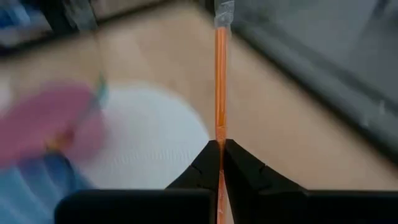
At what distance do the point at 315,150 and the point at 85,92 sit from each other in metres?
0.34

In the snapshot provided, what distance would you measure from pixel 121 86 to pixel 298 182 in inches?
13.21

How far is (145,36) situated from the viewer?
485 mm

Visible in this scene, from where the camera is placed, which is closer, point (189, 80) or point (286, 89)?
point (286, 89)

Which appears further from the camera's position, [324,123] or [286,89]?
[286,89]

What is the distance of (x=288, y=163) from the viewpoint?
0.882 feet

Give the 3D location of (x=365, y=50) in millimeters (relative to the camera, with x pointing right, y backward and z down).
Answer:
(1333, -1597, -501)

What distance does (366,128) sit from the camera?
0.894 ft

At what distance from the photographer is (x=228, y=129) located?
12.14 inches

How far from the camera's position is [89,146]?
29.7cm

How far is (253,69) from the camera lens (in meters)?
0.38

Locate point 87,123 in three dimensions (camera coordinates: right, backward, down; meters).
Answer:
(-0.157, -0.279, 0.015)

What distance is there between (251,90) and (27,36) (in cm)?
57.3

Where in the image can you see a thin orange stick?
[220,93]

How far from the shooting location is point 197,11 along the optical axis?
0.53 metres

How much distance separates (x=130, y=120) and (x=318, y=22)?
7.100 ft

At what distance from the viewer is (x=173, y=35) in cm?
47.8

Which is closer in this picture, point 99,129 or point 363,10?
point 99,129
